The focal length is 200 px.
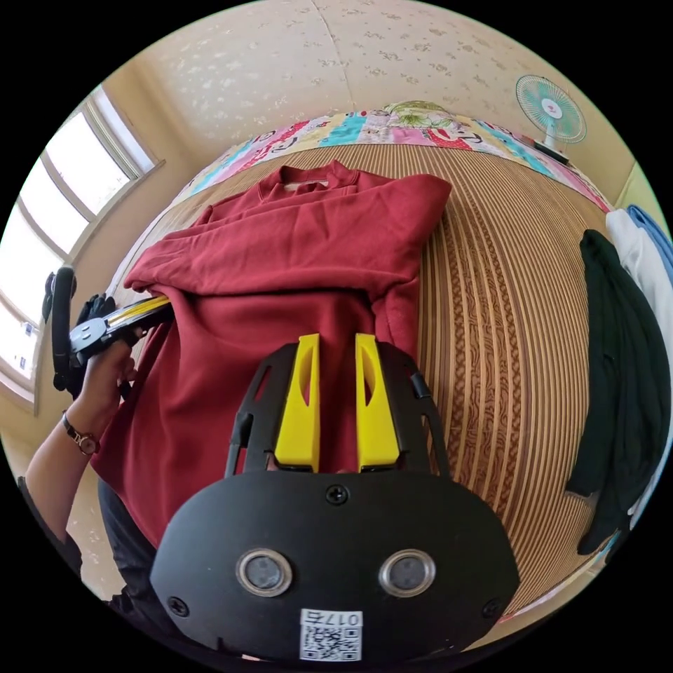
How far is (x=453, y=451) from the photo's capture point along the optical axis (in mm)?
114

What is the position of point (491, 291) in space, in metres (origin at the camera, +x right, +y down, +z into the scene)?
(0.148, -0.049, 0.153)

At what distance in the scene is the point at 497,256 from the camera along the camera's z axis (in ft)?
0.544

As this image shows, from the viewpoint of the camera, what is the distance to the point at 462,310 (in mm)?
152

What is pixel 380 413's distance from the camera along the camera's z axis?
7.4 cm

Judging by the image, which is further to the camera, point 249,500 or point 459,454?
point 459,454

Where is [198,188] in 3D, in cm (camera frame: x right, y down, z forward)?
(-60.1, -66.6, 56.4)

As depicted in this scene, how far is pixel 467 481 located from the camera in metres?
0.102

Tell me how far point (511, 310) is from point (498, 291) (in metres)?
0.023

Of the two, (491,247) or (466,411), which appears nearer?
(466,411)

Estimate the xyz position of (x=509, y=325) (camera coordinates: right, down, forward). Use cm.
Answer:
(15.5, -1.5, 13.7)

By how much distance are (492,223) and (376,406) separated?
11.29 inches

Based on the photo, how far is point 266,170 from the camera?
399 mm

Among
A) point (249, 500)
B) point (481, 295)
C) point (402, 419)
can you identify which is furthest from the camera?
point (481, 295)

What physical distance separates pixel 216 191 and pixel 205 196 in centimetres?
6.3

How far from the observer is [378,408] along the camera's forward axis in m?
0.076

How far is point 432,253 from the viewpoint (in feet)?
0.598

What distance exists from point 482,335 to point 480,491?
0.123m

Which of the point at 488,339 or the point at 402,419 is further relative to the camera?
the point at 488,339

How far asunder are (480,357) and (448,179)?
0.326m

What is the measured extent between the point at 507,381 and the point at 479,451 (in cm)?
6.0

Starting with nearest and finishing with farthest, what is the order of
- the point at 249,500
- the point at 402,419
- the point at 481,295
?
the point at 249,500 < the point at 402,419 < the point at 481,295

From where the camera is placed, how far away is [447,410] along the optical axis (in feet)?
0.413
